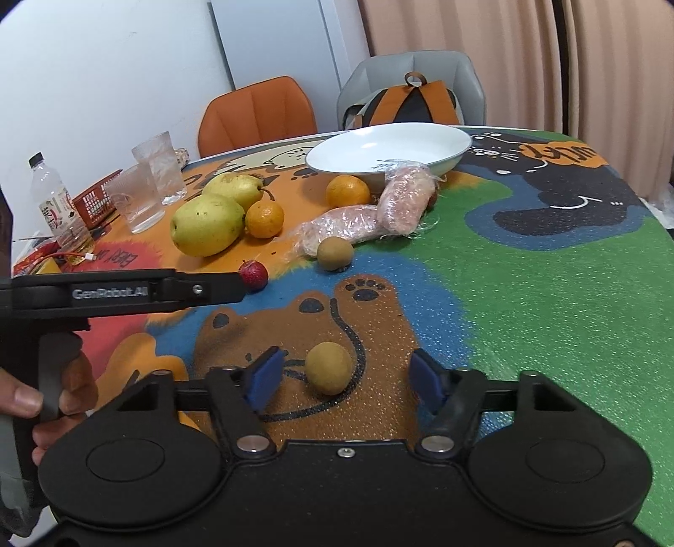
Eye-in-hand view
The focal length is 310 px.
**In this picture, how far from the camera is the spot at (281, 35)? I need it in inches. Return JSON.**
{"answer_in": 38.3}

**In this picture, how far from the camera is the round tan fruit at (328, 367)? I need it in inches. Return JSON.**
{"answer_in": 6.2}

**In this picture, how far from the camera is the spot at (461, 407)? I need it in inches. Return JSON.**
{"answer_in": 2.8}

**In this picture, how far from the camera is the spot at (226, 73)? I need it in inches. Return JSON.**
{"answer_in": 44.8}

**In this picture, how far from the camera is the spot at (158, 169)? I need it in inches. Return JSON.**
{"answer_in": 17.6}

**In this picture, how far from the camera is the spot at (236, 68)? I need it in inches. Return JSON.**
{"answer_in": 43.4}

